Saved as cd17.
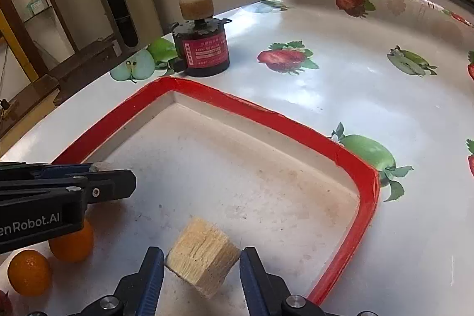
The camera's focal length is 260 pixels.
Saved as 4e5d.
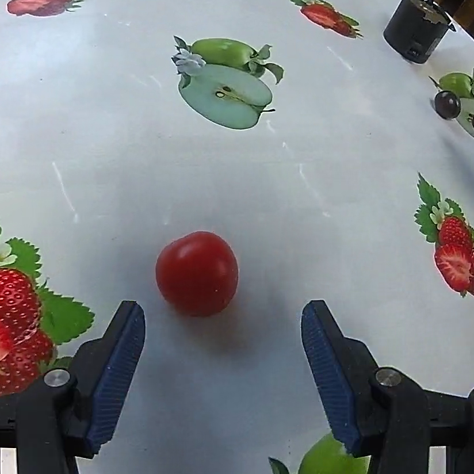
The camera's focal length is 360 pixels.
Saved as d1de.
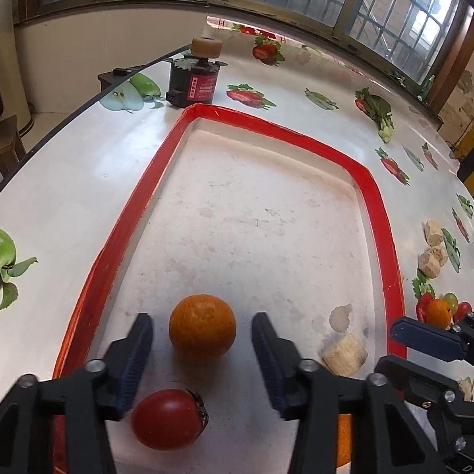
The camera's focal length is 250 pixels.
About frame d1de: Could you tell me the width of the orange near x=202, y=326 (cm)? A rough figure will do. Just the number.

3

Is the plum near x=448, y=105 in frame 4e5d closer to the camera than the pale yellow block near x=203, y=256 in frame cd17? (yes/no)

no

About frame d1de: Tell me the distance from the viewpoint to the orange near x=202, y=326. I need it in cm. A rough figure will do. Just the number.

11

